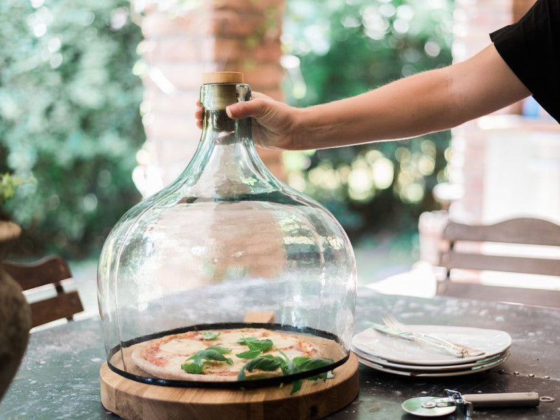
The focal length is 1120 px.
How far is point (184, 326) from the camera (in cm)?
169.5
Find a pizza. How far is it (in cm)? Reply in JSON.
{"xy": [226, 354], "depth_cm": 152.2}
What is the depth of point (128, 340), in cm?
162.3
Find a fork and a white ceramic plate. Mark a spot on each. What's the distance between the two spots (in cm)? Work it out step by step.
Fork: at (432, 338), depth ≈ 170.1 cm
White ceramic plate: at (427, 351), depth ≈ 166.7 cm
Offset in the image plane ≈ 1.8 cm
Depth offset = 170.1 − 166.7 = 3.4 cm
Distance = √(offset in the image plane² + depth offset²) = √(1.8² + 3.4²) = 3.8 cm
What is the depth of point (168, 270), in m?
1.59
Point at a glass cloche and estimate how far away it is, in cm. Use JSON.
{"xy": [228, 271], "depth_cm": 158.5}
